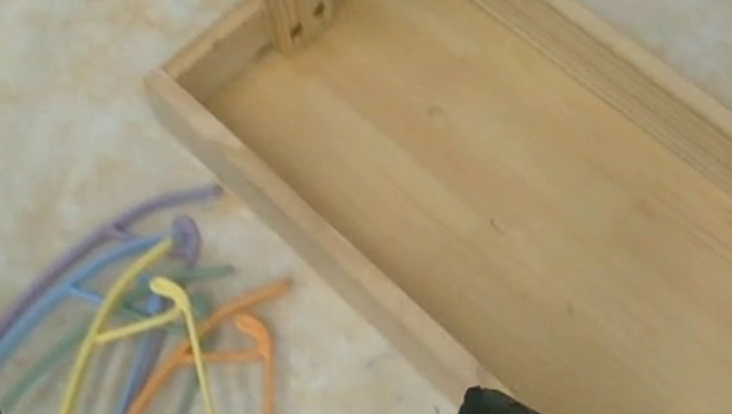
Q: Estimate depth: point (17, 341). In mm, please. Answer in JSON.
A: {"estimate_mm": 509}
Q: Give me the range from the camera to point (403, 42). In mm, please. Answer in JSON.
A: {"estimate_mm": 599}
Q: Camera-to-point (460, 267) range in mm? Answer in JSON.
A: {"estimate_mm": 531}
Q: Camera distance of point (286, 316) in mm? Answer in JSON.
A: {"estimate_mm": 521}
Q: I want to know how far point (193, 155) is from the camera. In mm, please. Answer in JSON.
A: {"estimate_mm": 569}
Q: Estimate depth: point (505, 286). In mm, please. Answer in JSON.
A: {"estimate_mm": 526}
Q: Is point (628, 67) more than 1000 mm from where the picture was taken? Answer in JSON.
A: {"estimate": false}
